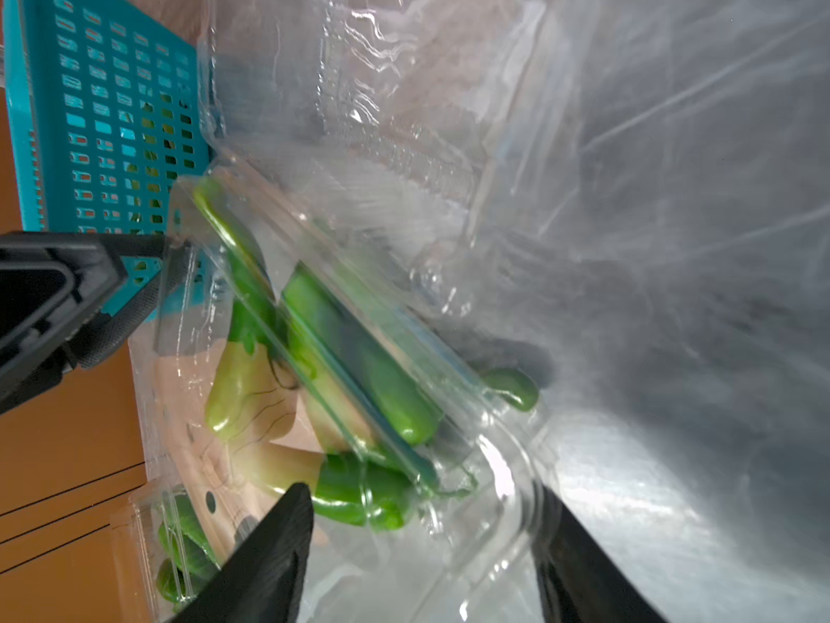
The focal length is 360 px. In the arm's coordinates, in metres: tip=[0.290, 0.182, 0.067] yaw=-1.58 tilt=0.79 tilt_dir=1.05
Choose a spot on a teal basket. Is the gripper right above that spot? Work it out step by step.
Teal basket: pixel (106, 137)
Where the gripper would land: (517, 427)
Offset right in the picture ≈ -0.265 m
Offset up in the picture ≈ 0.133 m
Picture right, in the arm's axes = (cos(yaw), sin(yaw)) = (cos(-1.58), sin(-1.58)) = (-0.009, -1.000)
Picture up, in the arm's axes = (-sin(yaw), cos(yaw)) = (1.000, -0.009)
Move = offset right × picture right + offset up × picture up = -0.265 × (-0.009, -1.000) + 0.133 × (1.000, -0.009) = (0.135, 0.264) m
Goal = tip + move = (0.290, 0.182) + (0.135, 0.264) = (0.425, 0.446) m
Length of the move = √(0.135² + 0.264²) = 0.297 m
Lined up (within 0.02 m)? 0.297 ≥ 0.02, so no
